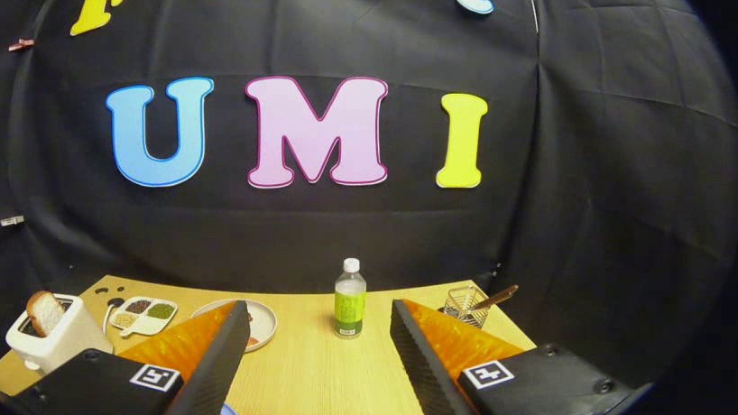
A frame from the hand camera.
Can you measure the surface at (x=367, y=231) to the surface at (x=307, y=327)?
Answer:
13.3 in
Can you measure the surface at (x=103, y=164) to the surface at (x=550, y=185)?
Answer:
55.7 in
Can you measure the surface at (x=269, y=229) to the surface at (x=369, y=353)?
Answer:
17.3 in
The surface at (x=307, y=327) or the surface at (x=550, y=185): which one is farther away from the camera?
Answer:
the surface at (x=550, y=185)
